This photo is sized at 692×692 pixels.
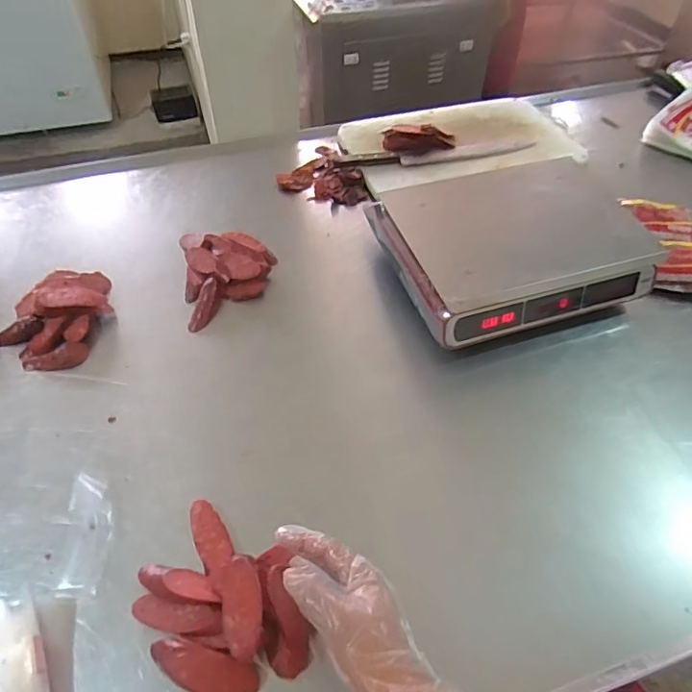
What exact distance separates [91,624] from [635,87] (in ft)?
4.972

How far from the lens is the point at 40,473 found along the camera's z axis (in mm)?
646

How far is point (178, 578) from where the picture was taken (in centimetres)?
55.0

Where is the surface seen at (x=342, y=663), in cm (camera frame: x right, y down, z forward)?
(-0.3, 25.5, 43.2)

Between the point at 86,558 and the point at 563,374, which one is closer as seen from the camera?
the point at 86,558

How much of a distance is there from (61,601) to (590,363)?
72.1 cm

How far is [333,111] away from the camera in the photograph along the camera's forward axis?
1833 mm

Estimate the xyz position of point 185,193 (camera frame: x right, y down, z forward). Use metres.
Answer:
(-0.301, -0.287, 1.013)

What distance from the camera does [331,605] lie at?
0.451 metres

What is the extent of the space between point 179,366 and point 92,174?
1.913 feet

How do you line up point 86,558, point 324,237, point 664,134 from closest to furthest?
point 86,558 → point 324,237 → point 664,134

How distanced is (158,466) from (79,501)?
91 millimetres

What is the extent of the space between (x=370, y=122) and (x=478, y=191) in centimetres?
39.1

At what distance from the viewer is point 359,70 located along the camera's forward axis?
1747mm

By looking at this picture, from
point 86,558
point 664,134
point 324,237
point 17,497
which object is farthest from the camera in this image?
point 664,134

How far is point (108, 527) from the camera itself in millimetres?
594

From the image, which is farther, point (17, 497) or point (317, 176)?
point (317, 176)

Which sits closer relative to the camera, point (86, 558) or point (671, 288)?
point (86, 558)

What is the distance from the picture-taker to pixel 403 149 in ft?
3.424

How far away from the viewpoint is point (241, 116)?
1777 mm

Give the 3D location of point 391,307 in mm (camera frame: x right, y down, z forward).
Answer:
(69, -59, 810)

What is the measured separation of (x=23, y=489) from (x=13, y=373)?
18.8 cm

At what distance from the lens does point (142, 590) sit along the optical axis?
0.555 m
